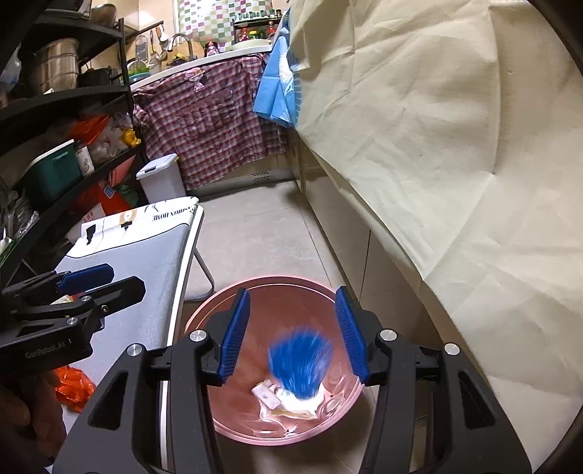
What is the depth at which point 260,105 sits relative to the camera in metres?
0.745

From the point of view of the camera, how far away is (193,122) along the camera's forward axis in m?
0.985

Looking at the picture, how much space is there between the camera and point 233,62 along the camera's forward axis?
0.845 metres

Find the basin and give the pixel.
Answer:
(237, 419)

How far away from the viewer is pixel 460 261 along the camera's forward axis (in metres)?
0.084

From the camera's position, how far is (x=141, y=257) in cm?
35.8

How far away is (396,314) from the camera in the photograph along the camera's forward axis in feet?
0.994

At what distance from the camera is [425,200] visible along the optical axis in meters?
0.116

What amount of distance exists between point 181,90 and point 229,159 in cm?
49.1

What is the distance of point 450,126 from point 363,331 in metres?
0.115

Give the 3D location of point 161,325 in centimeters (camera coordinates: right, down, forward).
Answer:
(-16.4, 10.9, 23.4)

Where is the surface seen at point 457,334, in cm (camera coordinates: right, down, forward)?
(8.3, 4.8, 8.2)

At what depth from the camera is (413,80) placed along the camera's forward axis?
0.108 m

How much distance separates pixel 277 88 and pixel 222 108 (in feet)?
1.481

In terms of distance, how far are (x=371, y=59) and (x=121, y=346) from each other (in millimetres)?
440

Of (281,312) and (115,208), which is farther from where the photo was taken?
(115,208)

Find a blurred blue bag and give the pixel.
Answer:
(301, 359)

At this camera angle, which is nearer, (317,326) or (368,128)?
(368,128)
